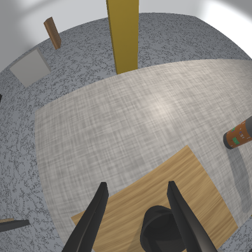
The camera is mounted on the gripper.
measured distance the bottle at pixel 248,129 to the cup at pixel 161,233: 25.7 centimetres
the bottle at pixel 248,129 camera distance: 15.3 centimetres
measured depth of the cup at pixel 161,233: 15.2 centimetres
foreground pick, point 223,177 vs point 64,120: point 223,177
